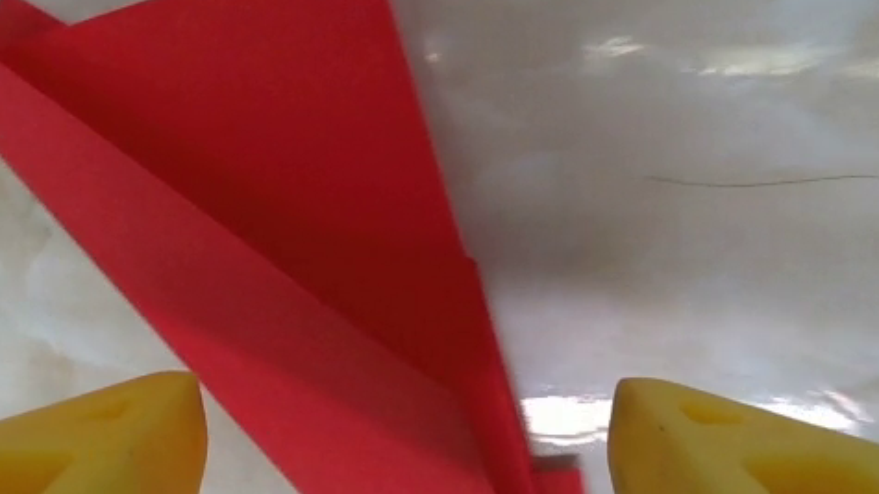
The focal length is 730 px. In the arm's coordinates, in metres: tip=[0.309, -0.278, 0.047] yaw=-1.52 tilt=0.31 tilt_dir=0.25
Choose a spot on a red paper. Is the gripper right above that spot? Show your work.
Red paper: at (222, 130)
Going straight down, the gripper lands at: (419, 318)
Offset right in the picture ≈ -0.034 m
Offset up in the picture ≈ 0.031 m
Picture right, in the arm's axes = (cos(yaw), sin(yaw)) = (cos(-1.52), sin(-1.52)) = (0.051, -0.999)
Picture up, in the arm's axes = (-sin(yaw), cos(yaw)) = (0.999, 0.051)
Move = offset right × picture right + offset up × picture up = -0.034 × (0.051, -0.999) + 0.031 × (0.999, 0.051) = (0.029, 0.036) m
Goal = tip + move = (0.309, -0.278) + (0.029, 0.036) = (0.338, -0.242) m
Distance to move = √(0.029² + 0.036²) = 0.046 m
Lined up (within 0.02 m)? 0.046 ≥ 0.02, so no
